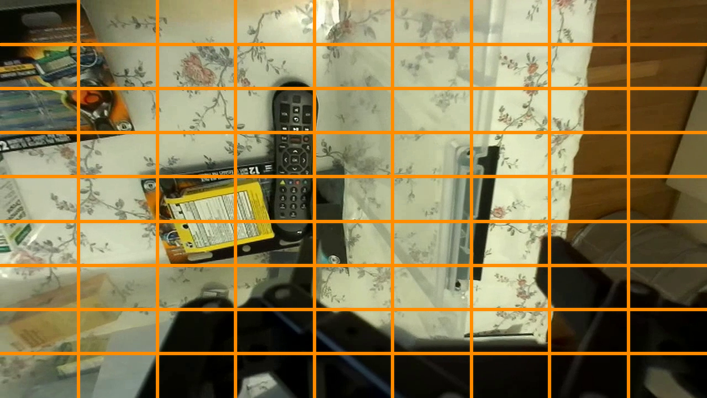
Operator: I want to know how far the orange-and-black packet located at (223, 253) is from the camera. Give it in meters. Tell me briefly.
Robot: The camera is 0.543 m from the orange-and-black packet located at (223, 253).
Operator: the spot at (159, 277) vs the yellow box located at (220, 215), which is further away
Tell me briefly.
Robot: That's the spot at (159, 277).
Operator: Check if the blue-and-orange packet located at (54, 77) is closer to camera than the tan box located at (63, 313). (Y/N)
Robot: Y
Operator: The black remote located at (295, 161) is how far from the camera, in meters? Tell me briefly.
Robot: Roughly 0.483 m from the viewpoint.
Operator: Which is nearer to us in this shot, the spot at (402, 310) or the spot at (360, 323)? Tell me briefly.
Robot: Looks like the spot at (360, 323).
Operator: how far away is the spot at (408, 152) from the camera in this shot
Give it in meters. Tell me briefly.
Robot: It's about 0.361 m away.
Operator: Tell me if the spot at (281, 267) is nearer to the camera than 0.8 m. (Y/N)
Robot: Y
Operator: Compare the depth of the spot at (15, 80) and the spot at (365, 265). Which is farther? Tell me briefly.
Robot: That's the spot at (365, 265).
